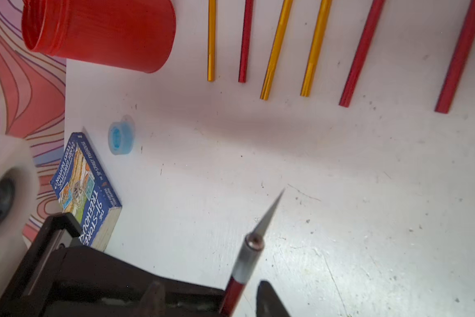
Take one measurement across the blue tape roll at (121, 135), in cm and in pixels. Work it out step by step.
Physical size ≈ 5.0 cm
Edges: (121, 121), (121, 154)
Apparent size = 154 - 121 = 33 px
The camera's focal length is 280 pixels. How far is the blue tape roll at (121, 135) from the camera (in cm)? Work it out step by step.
Depth = focal length · physical size / apparent size = 280 · 5.0 / 33 = 42.4 cm
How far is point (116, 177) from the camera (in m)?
0.485
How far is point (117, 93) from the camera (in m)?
0.478
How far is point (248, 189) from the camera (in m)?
0.295
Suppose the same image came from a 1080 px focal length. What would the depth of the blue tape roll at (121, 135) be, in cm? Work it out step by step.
Depth = focal length · physical size / apparent size = 1080 · 5.0 / 33 = 163.6 cm
